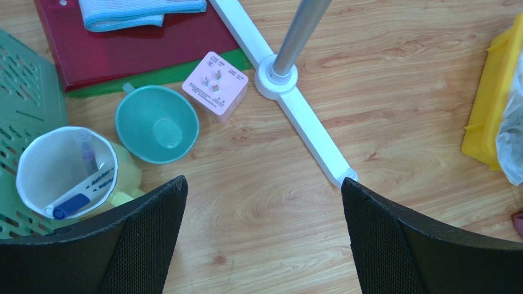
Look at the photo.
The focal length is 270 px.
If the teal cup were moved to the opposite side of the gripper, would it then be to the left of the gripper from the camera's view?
No.

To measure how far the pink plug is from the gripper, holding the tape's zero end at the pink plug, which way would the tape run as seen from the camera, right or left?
Right.

